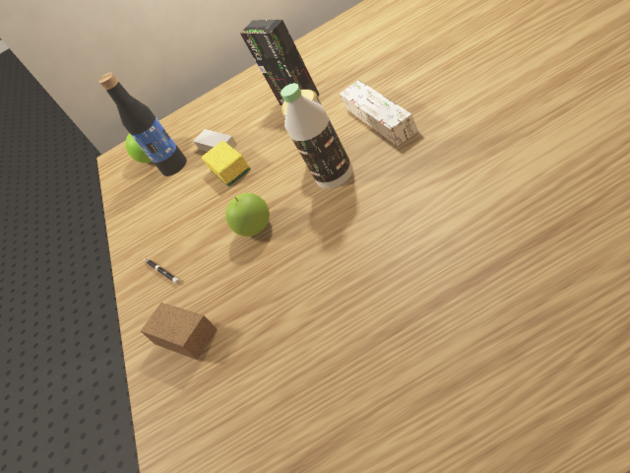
**Looking at this photo, what's the depth of the bottle near (145, 128)? Reply in plain English.**
The estimated depth of the bottle near (145, 128) from the camera is 48.0 inches.

**Along the viewing direction, how far away is the box near (179, 330)? Reply in plain English.**
In this image, the depth of the box near (179, 330) is roughly 36.7 inches.

**How far is the sponge near (225, 163) from where the picture was taken? Reply in plain English.**
In camera coordinates, the sponge near (225, 163) has a depth of 46.4 inches.

**Check whether the surface at (515, 339) lies at a greater depth than the surface at (204, 245).**
Nope.

**What's the length of the vector from the bottle near (145, 128) to the sponge near (225, 163)? Reply in plain English.**
Measured in 3D, the distance from the bottle near (145, 128) to the sponge near (225, 163) is 7.1 inches.

**distance camera the surface at (323, 87)
Reply in plain English.**
The camera sees the surface at (323, 87) at a depth of 50.7 inches.

**How far away from the viewer does the surface at (307, 157) sit? Reply in plain English.**
The distance between the camera and the surface at (307, 157) comes out to 40.3 inches.

